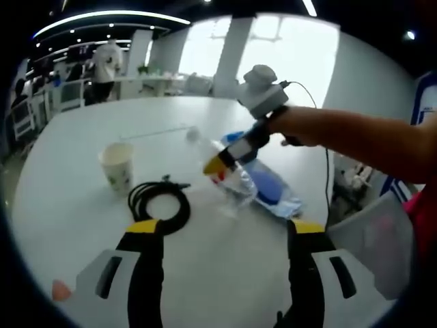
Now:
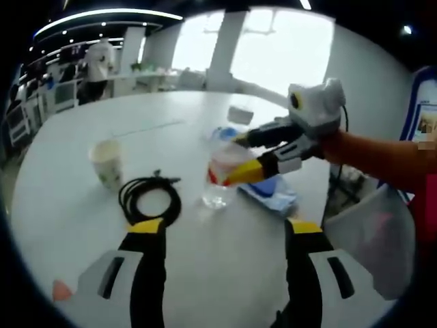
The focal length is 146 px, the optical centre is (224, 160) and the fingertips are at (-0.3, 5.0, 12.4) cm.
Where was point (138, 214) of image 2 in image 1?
[147, 217]
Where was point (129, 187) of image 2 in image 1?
[138, 191]
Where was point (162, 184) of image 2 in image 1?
[171, 190]
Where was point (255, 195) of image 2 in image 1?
[261, 203]
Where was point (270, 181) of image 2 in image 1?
[276, 188]
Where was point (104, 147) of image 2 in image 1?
[115, 150]
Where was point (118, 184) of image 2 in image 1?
[127, 187]
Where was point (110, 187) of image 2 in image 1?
[119, 190]
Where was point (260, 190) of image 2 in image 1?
[266, 197]
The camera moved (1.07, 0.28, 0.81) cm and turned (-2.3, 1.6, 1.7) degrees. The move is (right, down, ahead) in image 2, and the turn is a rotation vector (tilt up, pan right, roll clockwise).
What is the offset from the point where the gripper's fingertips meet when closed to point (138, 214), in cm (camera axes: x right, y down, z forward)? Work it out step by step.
In image 1: (147, 217)
Lens distortion: too large to triangulate
Depth ≈ 18.6 cm
Right of the camera ≈ -13.4 cm
Down from the camera ≈ 8.3 cm
Offset = (right, down, depth) - fingertips = (-13.4, 8.3, 18.6) - (-0.3, 5.0, 12.4) = (-13.1, 3.3, 6.2) cm
Between the fingers? no
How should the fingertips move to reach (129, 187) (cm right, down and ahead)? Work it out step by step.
In image 1: (138, 191)
Lens distortion: too large to triangulate
Depth ≈ 22.0 cm
Right of the camera ≈ -17.2 cm
Down from the camera ≈ 4.8 cm
Offset = (right, down, depth) - fingertips = (-17.2, 4.8, 22.0) - (-0.3, 5.0, 12.4) = (-16.9, -0.2, 9.6) cm
Between the fingers? no
